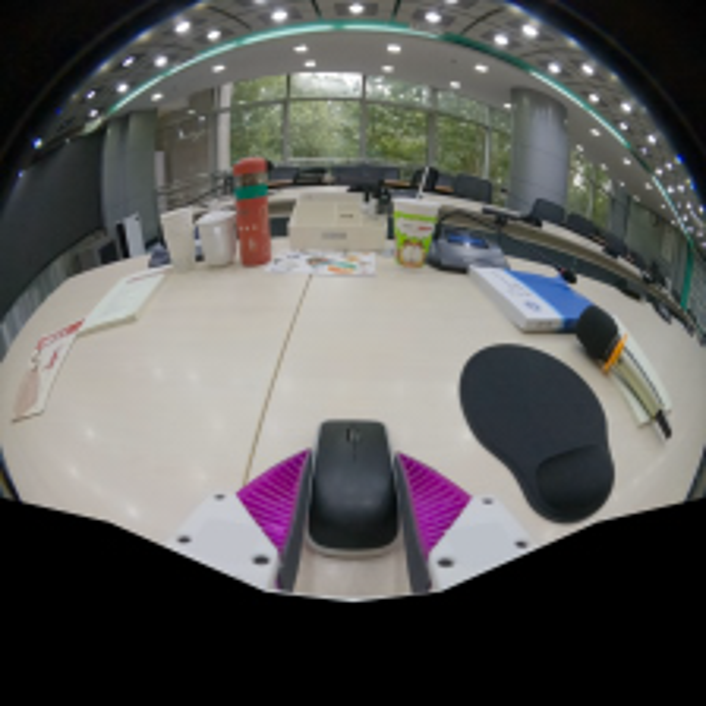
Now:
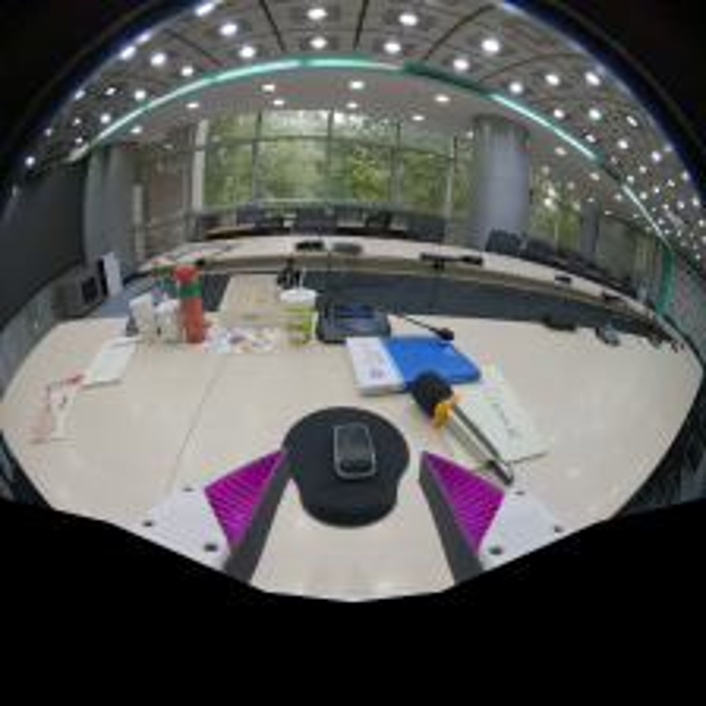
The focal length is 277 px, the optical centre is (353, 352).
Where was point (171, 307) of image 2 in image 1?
[221, 218]
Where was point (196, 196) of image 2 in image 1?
[223, 158]
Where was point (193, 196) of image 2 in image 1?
[219, 158]
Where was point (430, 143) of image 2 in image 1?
[465, 111]
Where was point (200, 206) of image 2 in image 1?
[226, 167]
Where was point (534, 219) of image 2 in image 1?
[568, 194]
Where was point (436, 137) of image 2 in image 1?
[472, 105]
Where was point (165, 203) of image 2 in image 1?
[189, 165]
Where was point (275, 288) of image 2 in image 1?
[363, 206]
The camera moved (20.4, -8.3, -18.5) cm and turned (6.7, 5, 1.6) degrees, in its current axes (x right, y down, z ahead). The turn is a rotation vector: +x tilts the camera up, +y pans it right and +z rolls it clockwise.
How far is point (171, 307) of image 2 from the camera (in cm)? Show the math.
In image 1: (221, 218)
Lens distortion: too large to triangulate
Estimated depth ~ 64.6 cm
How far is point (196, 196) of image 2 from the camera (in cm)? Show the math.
In image 1: (223, 158)
Lens distortion: too large to triangulate
Estimated depth ~ 422.1 cm
